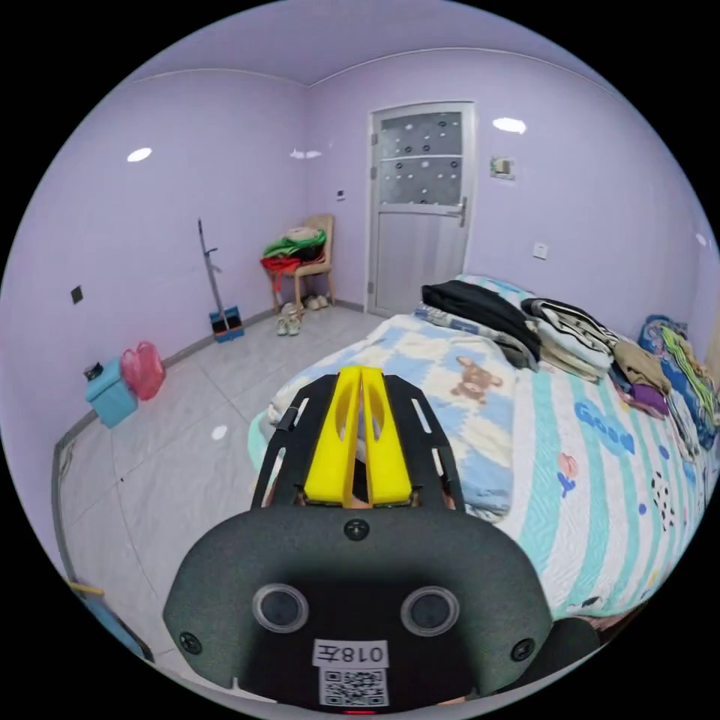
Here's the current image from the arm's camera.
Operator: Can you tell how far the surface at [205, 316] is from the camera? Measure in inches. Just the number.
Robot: 73.5
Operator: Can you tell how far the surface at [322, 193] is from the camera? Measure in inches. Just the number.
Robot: 81.0
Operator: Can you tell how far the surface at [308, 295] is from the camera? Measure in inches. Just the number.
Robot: 115.0
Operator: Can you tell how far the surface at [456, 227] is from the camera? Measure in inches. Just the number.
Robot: 58.7
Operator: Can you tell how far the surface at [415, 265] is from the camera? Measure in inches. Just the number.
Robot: 74.5
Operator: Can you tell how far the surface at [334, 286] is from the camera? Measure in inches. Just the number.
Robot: 104.4
